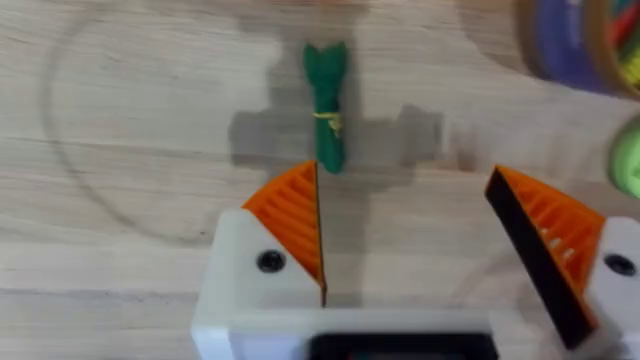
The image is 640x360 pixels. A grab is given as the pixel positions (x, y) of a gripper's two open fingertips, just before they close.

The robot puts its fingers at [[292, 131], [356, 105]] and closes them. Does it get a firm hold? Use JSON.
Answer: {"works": true}

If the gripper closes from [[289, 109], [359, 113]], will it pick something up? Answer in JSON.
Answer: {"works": true}

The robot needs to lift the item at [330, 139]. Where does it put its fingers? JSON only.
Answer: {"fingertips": [[300, 111], [348, 110]]}

